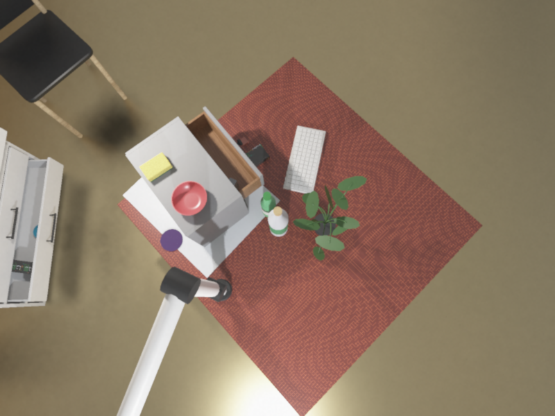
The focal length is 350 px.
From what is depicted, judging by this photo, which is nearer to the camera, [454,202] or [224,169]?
[224,169]

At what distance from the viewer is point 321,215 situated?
139.5cm

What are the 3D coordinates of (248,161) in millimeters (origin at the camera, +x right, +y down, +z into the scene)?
(-105, -168, 1266)

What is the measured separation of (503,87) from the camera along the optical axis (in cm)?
230.1

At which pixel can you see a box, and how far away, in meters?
[258, 155], 1.522 meters

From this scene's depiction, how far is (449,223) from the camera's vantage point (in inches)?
57.62

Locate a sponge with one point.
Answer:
(156, 167)

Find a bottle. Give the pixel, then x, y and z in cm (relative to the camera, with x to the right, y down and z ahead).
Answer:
(278, 221), at (0.4, 4.8, 124.6)

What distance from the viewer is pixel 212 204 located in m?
1.214

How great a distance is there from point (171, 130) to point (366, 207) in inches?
33.34

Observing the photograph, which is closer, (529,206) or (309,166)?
(309,166)

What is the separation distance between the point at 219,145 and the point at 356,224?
635mm

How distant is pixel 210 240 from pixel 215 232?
0.062 meters

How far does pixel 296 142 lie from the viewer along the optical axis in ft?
5.073

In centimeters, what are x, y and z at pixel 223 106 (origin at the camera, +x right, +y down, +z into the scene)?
(-35.5, -67.1, 229.8)

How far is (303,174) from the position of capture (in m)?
1.508

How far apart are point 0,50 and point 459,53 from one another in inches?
109.89

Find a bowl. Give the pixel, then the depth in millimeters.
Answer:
(189,197), 1217 millimeters

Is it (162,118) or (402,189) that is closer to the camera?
(402,189)

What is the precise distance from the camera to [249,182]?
1366 mm

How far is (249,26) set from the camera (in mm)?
2447
